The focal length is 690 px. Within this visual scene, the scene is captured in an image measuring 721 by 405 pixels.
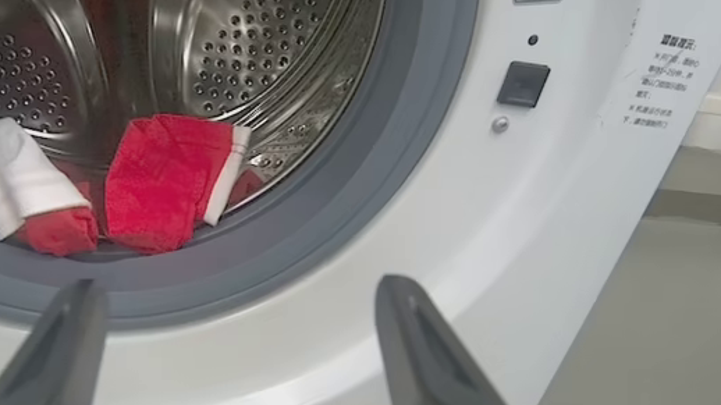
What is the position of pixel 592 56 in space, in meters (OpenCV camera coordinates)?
(0.108, -0.069, 0.345)

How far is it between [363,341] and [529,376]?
0.112 meters

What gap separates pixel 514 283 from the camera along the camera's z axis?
397 mm

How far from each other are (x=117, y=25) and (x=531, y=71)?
0.383 m

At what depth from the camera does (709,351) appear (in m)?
1.028

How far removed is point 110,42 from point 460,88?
362mm

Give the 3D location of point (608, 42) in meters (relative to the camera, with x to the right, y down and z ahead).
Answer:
(0.113, -0.074, 0.338)

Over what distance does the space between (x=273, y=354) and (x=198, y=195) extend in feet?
0.341

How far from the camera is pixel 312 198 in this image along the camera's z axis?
0.369 meters

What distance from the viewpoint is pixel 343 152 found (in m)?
0.362

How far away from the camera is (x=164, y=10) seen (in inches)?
22.60

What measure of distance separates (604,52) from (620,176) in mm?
70

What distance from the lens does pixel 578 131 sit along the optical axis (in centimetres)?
36.0

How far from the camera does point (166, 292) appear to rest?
1.156ft

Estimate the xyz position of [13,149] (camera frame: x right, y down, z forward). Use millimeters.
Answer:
(-189, -28, 347)

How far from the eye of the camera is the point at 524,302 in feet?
1.336

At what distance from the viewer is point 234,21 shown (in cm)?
59.4

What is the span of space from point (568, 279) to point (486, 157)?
3.66 inches
